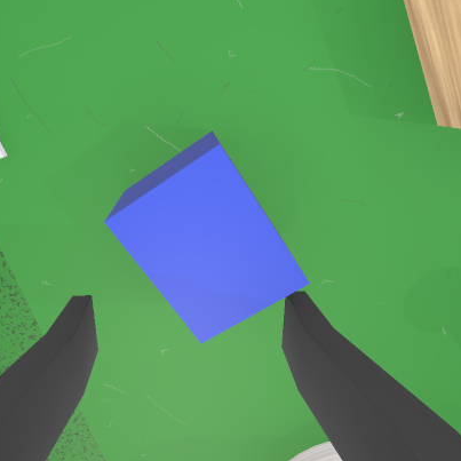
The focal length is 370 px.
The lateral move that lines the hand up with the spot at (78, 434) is 2.2 inches to the left.
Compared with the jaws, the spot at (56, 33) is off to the left.
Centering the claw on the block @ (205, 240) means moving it 0.2 inches to the right and 1.4 inches up.
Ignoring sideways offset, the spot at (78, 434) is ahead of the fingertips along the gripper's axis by 1.2 inches.
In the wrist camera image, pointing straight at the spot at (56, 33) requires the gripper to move up.
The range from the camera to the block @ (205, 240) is 4.4 inches.
